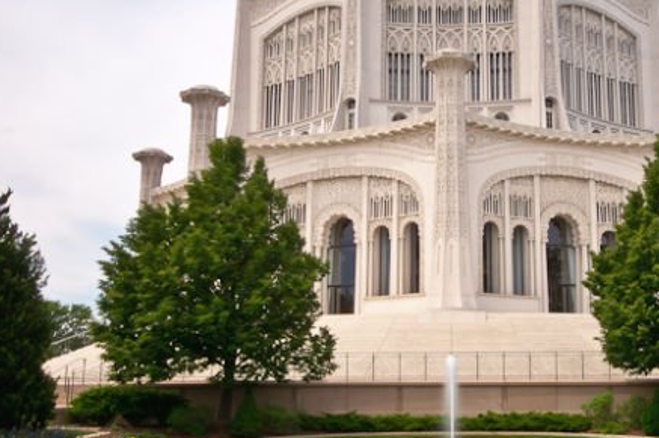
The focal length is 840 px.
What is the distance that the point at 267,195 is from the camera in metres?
24.3

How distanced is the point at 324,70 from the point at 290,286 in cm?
2712

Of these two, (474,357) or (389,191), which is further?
(389,191)

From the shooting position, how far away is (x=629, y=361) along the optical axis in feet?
72.1

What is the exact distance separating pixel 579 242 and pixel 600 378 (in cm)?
1348

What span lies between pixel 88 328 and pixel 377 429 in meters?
8.63

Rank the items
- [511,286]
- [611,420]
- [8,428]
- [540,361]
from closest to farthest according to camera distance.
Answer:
[8,428] → [611,420] → [540,361] → [511,286]

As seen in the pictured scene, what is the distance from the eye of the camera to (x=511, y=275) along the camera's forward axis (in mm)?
36888

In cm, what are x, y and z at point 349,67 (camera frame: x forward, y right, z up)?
(4610, 117, 819)

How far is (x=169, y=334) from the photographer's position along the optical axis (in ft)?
73.3

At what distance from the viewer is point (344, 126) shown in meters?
45.0

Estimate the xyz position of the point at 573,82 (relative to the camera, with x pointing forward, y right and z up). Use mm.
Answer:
(45877, 13668, 7678)

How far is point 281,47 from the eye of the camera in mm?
51340

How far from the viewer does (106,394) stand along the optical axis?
78.9ft

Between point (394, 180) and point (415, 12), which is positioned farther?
point (415, 12)

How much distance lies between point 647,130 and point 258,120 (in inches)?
901

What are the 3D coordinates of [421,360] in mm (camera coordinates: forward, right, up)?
(27101, 3006, -4560)

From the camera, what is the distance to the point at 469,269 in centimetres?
3516

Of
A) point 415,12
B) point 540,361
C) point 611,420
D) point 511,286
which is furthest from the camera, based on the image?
point 415,12

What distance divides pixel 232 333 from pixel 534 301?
60.4ft

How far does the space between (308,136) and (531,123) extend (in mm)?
11951

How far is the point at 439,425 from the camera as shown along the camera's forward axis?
920 inches

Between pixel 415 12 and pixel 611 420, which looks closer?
pixel 611 420
